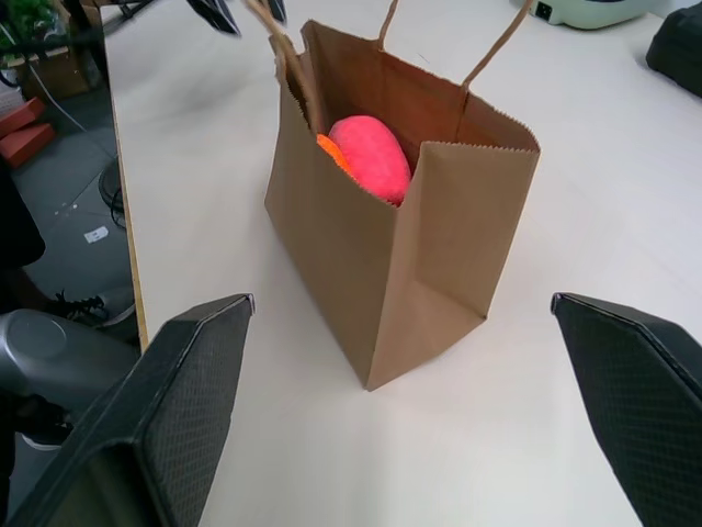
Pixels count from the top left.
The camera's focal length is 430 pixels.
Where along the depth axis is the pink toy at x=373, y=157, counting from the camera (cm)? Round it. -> 28 centimetres from the camera.
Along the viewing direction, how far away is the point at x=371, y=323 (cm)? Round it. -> 24 centimetres from the camera.
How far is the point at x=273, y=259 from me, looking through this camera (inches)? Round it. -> Maybe 14 inches.
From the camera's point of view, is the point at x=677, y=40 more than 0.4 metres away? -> Yes
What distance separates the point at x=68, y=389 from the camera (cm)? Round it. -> I'd estimate 43 centimetres.
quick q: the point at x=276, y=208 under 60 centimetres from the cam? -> Yes
